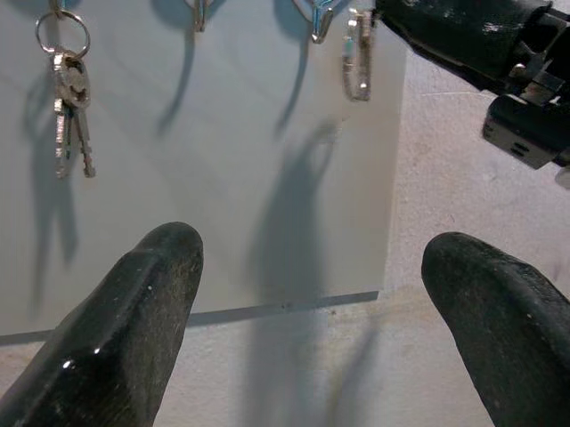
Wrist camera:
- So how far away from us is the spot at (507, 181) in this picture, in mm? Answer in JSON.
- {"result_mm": 267}
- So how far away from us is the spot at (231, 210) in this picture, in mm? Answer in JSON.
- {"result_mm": 210}
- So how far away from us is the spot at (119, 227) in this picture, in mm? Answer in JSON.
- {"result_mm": 194}
